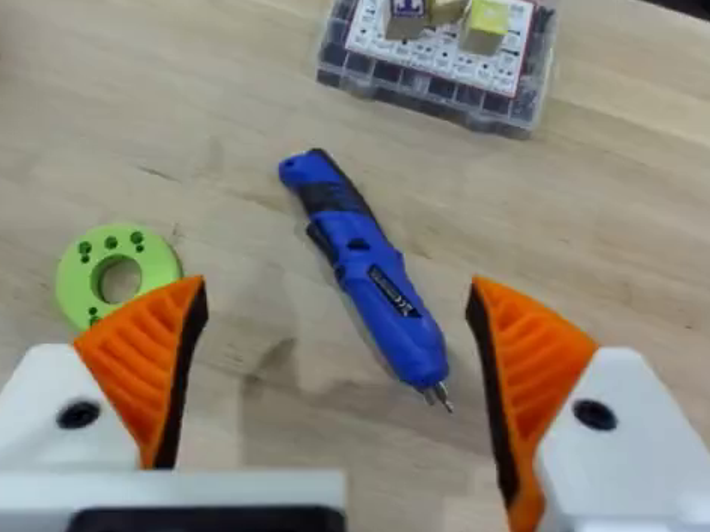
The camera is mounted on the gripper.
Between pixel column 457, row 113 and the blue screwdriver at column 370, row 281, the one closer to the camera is the blue screwdriver at column 370, row 281.
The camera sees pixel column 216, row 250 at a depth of 43.6 centimetres.
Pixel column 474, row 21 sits 43.8 centimetres from the camera.
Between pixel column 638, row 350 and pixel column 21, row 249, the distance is 50.1 centimetres.
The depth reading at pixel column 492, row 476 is 43.1 centimetres.
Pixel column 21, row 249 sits 41.4 centimetres from the camera.
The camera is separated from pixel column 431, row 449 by 42.8 centimetres.
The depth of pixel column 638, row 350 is 46.9 centimetres.
